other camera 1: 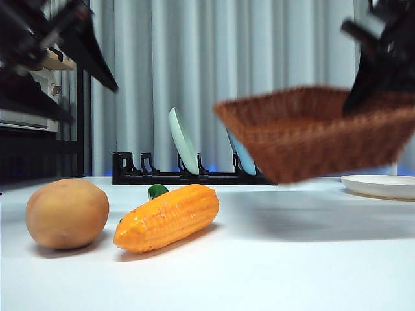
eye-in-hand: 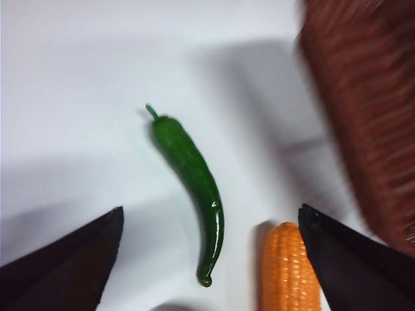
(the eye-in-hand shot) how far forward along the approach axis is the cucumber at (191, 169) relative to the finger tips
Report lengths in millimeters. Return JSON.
{"estimate_mm": 147}

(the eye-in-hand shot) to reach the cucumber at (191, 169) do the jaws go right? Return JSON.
{"estimate": false}

